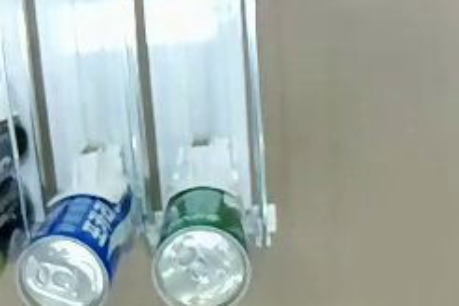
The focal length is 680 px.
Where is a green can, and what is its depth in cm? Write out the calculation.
Position in the image: (202, 258)
Edge pixels: (155, 250), (247, 250)
Span in the image = 247 - 155 = 92 px
True span: about 4.8 cm
Distance from the camera = focal length * true span / span in the image = 680 * 4.8 / 92 = 35.5 cm
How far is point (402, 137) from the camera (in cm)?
47.6
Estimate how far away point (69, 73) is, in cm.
45.8
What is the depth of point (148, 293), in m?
0.519
